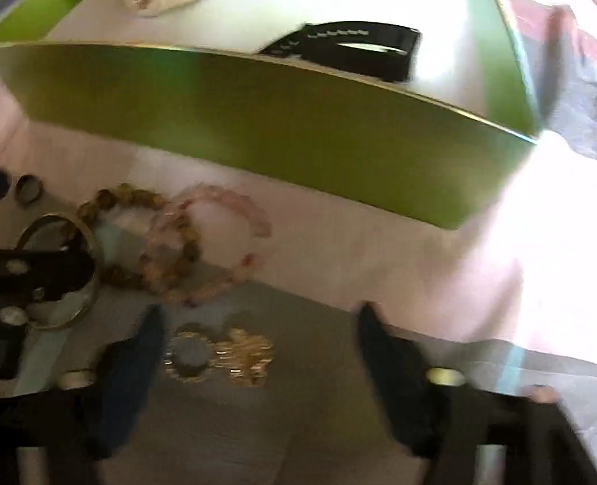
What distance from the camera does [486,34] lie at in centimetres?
14.8

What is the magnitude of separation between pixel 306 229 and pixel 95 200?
0.105 metres

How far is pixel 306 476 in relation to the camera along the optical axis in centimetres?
11.9

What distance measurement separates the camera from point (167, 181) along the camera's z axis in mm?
164

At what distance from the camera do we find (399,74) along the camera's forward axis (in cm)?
18.1

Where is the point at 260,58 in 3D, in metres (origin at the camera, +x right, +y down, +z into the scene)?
(-0.011, -0.058, 0.100)

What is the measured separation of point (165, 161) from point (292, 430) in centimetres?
14.0

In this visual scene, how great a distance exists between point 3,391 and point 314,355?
15.4 centimetres

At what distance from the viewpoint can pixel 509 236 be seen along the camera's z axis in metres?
0.159

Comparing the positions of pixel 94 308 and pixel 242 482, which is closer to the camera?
pixel 242 482

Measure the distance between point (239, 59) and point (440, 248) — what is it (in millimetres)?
119

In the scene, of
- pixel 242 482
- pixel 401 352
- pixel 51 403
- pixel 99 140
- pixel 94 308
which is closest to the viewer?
pixel 51 403

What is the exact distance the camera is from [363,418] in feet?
0.424

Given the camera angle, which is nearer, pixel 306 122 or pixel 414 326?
pixel 306 122

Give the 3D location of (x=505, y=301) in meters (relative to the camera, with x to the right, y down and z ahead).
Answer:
(0.100, 0.029, 0.147)

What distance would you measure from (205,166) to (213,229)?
1.36 inches

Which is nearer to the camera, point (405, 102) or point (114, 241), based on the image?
point (405, 102)

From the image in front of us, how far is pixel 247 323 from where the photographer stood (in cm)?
14.2

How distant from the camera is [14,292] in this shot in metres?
0.076

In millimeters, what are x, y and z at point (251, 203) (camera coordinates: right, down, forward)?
(-22, -18, 162)

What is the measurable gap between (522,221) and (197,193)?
0.170 metres

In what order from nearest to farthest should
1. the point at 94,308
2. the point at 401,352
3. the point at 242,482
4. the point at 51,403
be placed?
the point at 51,403 < the point at 401,352 < the point at 242,482 < the point at 94,308

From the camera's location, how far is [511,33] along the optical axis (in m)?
0.119
